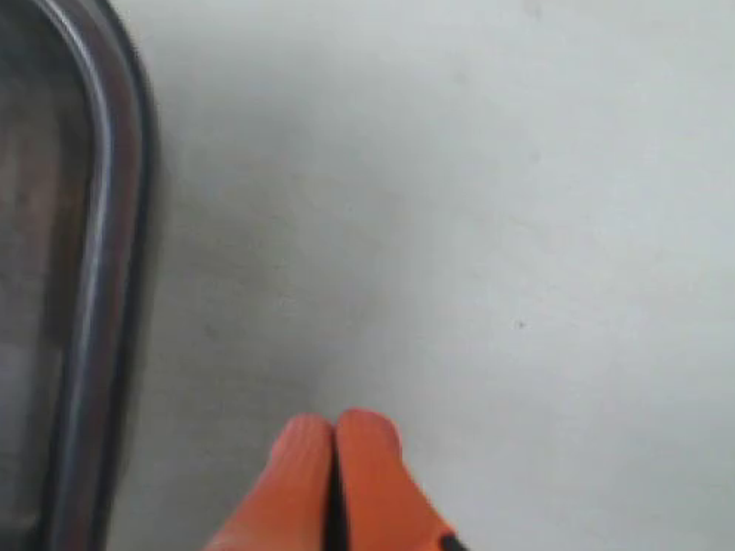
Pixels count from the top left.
The spot at pixel (349, 247) is how far from the camera? around 19.6 cm
Depth reading at the spot at pixel (533, 200)? around 19.6 cm
Determine whether the spot at pixel (235, 290) is positioned at a distance of less than 10 cm from the camera. Answer yes or no. no
What's the camera's distance to the spot at pixel (618, 489)? around 20.0 cm
how far the spot at pixel (635, 313) from the spot at pixel (349, 247) around 7.8 cm
